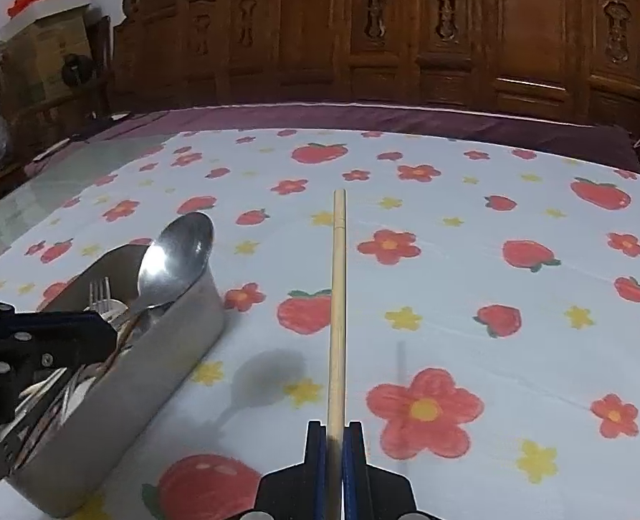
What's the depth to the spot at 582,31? approx. 36.4 inches
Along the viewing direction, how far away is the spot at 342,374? approx. 5.5 inches
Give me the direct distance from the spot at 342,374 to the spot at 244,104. approx. 59.6 inches
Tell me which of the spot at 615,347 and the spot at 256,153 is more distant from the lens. the spot at 256,153
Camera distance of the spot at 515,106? approx. 42.9 inches
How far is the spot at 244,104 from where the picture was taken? approx. 59.2 inches
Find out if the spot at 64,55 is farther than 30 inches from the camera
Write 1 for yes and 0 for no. 1
